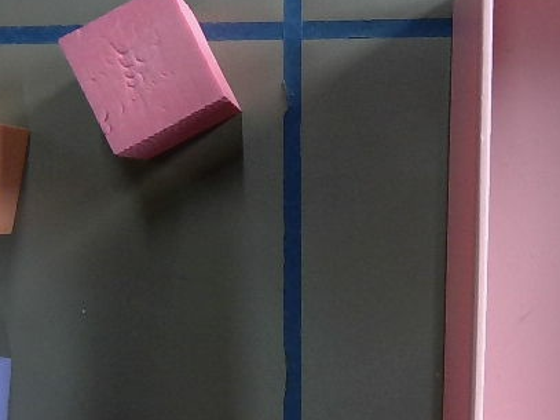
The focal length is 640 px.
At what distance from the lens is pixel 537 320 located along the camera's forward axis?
1.129ft

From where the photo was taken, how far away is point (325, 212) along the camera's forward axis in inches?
13.89

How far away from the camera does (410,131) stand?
348mm

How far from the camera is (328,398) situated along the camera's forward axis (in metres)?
0.357

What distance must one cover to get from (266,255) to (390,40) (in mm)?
137

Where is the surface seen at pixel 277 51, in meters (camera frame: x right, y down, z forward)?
(-0.002, -0.088, 0.351)

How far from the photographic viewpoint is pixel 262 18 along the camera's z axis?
0.351 metres

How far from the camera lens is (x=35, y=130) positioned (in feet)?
1.189

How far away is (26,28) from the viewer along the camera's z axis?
0.361m

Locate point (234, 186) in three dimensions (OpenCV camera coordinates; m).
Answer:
(-0.025, -0.013, 0.356)

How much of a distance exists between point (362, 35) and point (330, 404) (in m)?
0.205

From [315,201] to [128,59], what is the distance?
12.5 cm

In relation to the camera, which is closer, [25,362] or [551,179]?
[551,179]

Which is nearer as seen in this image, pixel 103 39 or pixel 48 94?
pixel 103 39

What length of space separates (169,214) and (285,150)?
0.243 ft

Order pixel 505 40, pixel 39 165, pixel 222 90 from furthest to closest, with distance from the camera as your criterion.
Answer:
pixel 39 165 → pixel 505 40 → pixel 222 90

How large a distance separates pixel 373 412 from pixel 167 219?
0.517 ft

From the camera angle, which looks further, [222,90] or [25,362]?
[25,362]

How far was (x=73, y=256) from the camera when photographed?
1.193 feet

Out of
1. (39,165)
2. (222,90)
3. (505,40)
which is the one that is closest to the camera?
(222,90)

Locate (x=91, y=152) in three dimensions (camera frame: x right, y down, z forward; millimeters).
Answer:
(-107, -33, 361)

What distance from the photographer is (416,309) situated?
0.351 m

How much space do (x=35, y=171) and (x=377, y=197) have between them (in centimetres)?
19.4
